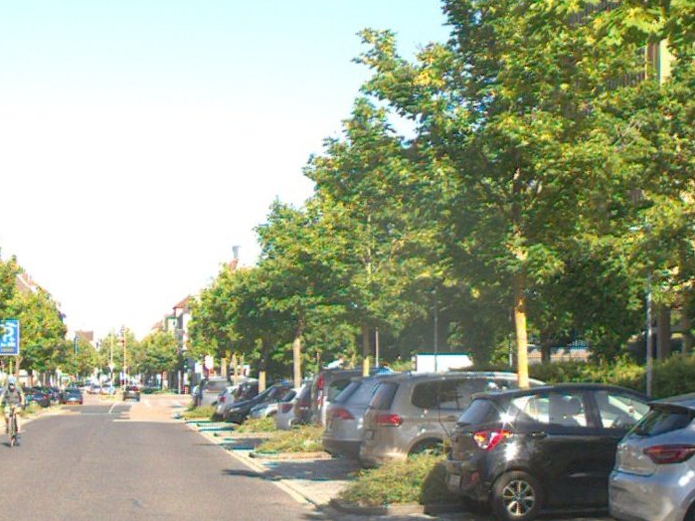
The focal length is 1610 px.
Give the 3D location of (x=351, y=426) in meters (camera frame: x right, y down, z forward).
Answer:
(0.07, 2.66, 27.15)

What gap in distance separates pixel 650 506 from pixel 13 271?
4964 centimetres

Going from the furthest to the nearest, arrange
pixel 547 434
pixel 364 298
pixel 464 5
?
pixel 364 298 → pixel 464 5 → pixel 547 434

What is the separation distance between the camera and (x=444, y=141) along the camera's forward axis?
73.4ft

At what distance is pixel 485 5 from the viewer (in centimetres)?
2051

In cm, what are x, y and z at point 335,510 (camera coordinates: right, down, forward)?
(-15, 304, 2046)

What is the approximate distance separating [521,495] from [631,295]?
23.3 meters

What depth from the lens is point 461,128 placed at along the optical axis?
21.3 metres

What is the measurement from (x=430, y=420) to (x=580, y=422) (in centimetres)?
634

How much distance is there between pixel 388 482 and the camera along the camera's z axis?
20548 mm

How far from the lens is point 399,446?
24600 mm

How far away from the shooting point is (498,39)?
20989 mm

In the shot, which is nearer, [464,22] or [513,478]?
[513,478]

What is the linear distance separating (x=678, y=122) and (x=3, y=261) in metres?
30.7

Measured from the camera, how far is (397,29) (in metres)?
21.2

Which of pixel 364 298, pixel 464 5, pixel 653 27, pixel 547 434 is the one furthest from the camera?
pixel 364 298

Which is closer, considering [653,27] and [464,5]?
[653,27]

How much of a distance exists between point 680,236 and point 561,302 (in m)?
15.7

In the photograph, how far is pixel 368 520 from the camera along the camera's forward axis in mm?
18791

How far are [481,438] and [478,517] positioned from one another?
40.0 inches

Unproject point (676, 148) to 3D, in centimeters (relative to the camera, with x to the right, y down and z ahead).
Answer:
(943, -304, 4793)

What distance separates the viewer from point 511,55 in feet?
68.0

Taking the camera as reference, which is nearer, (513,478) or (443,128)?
(513,478)
